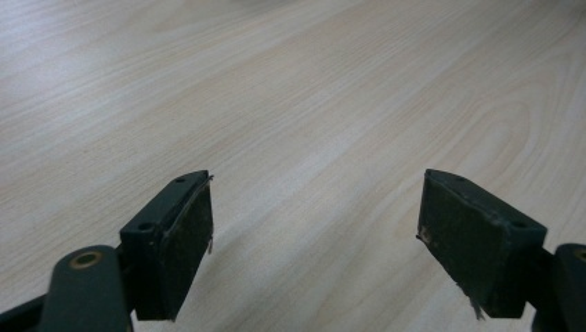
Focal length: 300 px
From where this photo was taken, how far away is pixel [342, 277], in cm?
Depth: 11.6 centimeters.

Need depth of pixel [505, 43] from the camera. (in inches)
The camera is 8.5 inches from pixel [505, 43].

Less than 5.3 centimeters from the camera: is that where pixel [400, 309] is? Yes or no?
No

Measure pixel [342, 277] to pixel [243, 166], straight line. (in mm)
Estimated: 63 millimeters.

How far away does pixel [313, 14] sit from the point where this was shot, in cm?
Approximately 20.7 centimeters.

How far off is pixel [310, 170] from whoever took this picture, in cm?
Approximately 14.0 centimeters.

